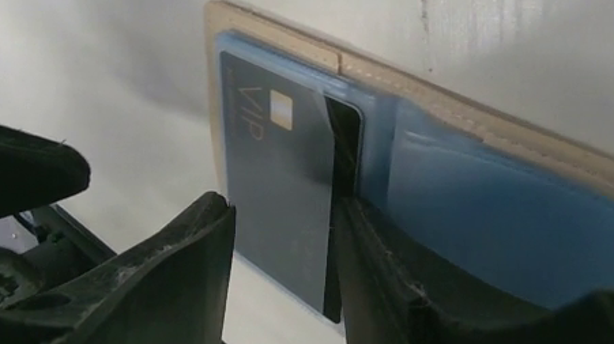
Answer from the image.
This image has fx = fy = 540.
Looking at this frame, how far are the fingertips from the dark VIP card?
about 2.1 centimetres
